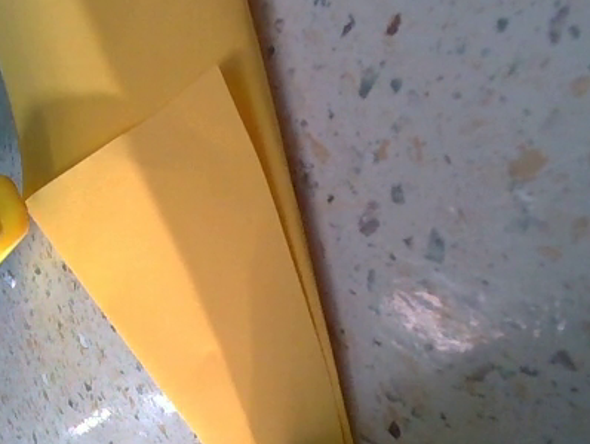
how far is it the spot at 9,245 to the spot at 218,201
Give it in metres. Reply in plain English.
Answer: About 0.068 meters.
So how far away from us is the spot at 67,244 in this picture, in metres? Reply in plain English.
Answer: Roughly 0.129 meters from the viewpoint.
need distance the spot at 458,101 to the spot at 28,128
Give it in metres. Reply in plain English.
Answer: approx 0.109 meters
Which one is closer to the lens, the spot at 218,201 or the spot at 9,245, in this image? Reply in plain English.
Answer: I'd say the spot at 218,201.
Find the depth of the spot at 28,128. Give it in metres. Reply in plain English.
Answer: Depth: 0.137 meters.
